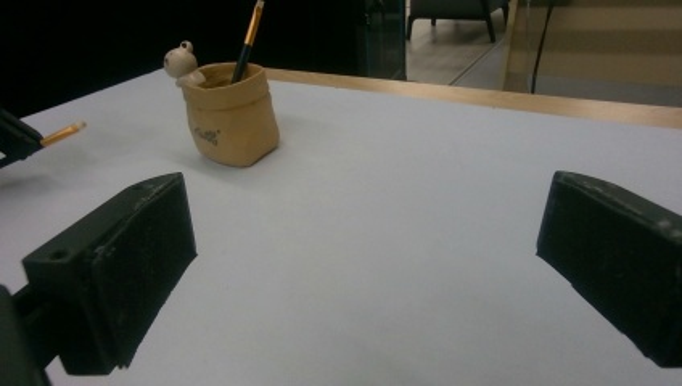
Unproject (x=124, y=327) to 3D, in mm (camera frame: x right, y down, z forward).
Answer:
(-39, 24, 62)

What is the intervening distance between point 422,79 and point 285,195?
2400mm

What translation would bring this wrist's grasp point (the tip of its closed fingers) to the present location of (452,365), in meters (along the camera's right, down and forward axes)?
(0.042, 0.072, 0.045)

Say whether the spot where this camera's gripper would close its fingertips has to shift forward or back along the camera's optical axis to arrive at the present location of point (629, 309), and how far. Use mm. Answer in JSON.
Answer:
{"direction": "back", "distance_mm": 46}

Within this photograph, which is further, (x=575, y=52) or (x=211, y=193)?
(x=575, y=52)

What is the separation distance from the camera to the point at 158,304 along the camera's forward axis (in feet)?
0.241

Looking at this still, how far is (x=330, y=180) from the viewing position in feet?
0.962

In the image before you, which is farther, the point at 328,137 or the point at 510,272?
the point at 328,137

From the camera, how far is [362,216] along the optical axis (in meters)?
0.251

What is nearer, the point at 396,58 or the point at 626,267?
the point at 626,267

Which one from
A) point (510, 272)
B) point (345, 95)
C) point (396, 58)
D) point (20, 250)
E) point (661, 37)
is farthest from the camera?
point (396, 58)

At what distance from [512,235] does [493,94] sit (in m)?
0.285

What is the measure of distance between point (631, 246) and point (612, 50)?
154.1 cm

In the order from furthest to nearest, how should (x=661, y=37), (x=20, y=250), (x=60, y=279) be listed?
(x=661, y=37)
(x=20, y=250)
(x=60, y=279)

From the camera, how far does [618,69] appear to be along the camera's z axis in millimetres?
1229

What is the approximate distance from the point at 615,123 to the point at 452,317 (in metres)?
0.268

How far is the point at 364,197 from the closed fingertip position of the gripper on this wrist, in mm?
158

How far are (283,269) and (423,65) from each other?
2788mm

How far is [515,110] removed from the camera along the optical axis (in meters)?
0.359

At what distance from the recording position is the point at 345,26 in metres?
1.553

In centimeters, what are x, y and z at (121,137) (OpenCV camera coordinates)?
(-26.3, -6.6, 41.7)

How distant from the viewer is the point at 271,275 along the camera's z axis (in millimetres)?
216

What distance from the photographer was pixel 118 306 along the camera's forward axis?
6.1 cm

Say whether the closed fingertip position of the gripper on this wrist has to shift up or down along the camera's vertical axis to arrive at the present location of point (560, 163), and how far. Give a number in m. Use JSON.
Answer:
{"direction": "up", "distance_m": 0.030}

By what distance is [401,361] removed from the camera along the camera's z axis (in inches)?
6.40

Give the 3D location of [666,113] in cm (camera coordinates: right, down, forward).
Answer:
(33.2, -8.1, 35.4)

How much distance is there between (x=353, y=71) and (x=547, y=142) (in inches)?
57.71
